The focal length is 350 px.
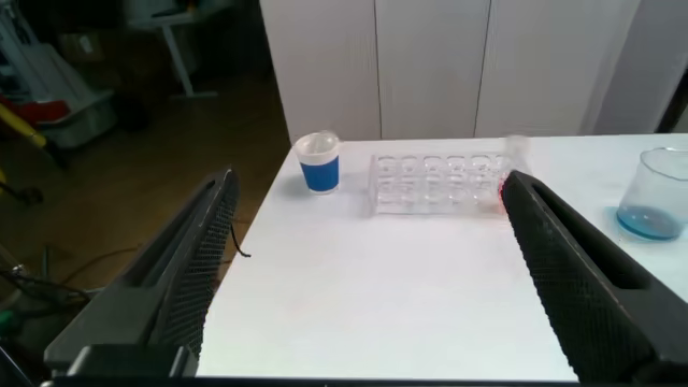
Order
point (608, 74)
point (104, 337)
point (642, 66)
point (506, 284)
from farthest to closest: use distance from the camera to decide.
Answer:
point (642, 66) → point (608, 74) → point (506, 284) → point (104, 337)

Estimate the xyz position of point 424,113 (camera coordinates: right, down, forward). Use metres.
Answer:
(0.360, -0.329, 1.449)

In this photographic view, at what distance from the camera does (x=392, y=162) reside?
568 millimetres

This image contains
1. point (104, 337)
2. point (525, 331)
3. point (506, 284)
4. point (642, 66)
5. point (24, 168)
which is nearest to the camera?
point (104, 337)

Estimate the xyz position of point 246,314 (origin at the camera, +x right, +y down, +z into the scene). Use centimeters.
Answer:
(-11.8, 15.8, 44.9)

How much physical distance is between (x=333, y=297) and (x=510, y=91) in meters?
1.158

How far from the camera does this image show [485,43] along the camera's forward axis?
1255 millimetres

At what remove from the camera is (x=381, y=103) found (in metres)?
1.435

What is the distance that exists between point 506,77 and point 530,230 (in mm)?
1353

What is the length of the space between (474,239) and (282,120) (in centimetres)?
238.5

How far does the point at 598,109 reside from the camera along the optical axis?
1.074 meters

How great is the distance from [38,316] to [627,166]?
1.774 metres

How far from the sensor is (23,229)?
201.3 cm

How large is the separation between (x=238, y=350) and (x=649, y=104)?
147.3 centimetres

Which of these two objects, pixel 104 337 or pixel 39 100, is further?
pixel 39 100

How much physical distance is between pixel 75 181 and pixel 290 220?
250.4cm

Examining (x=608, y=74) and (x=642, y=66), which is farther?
(x=642, y=66)

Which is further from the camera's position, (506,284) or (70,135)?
(70,135)

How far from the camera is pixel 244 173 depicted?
217.7 centimetres

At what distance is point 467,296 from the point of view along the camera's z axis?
431 mm

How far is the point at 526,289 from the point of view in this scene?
428 mm

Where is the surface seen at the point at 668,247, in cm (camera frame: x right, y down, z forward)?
(43.3, 7.3, 45.1)

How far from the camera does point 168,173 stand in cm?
230.4
